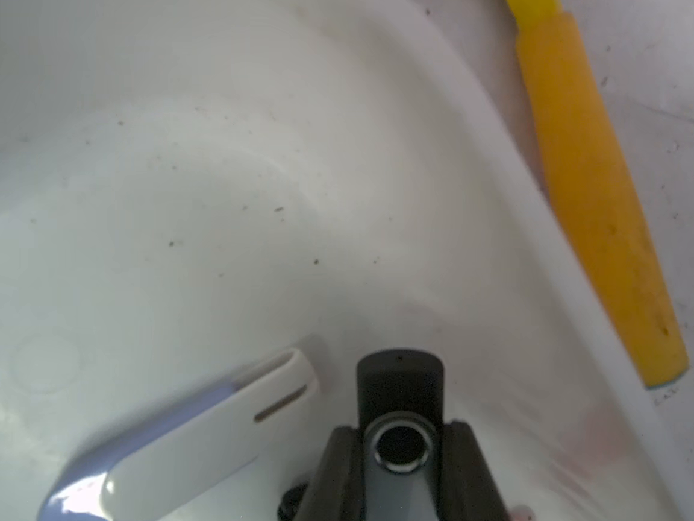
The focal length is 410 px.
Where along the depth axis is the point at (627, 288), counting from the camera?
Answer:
10.4 centimeters
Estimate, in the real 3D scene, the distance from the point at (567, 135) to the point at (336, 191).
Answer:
6.5 centimeters
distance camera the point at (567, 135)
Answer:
10.2 centimeters
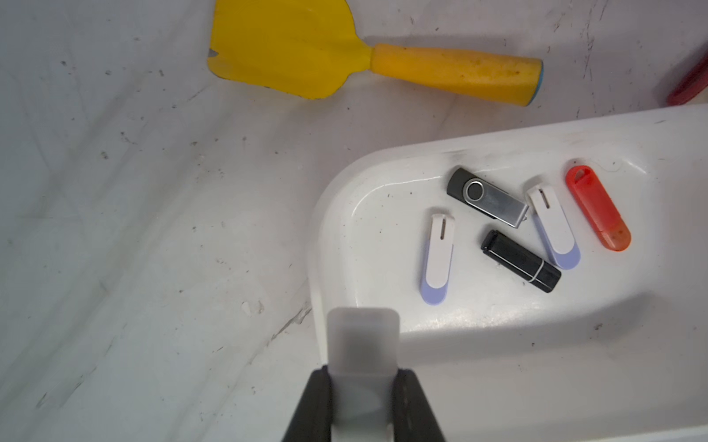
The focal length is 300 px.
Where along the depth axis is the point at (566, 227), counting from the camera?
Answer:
20.0 centimeters
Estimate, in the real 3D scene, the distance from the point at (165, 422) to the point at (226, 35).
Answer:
27.2 centimeters
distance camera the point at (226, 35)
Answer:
18.8 centimeters
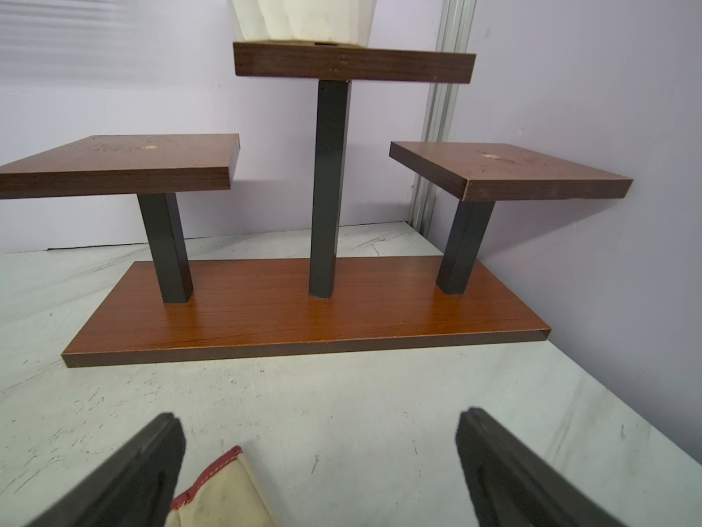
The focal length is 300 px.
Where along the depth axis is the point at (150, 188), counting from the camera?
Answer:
18.6 centimeters
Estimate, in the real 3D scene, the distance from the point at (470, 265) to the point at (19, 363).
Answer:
44.8 centimeters
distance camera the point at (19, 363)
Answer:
23.0 centimeters
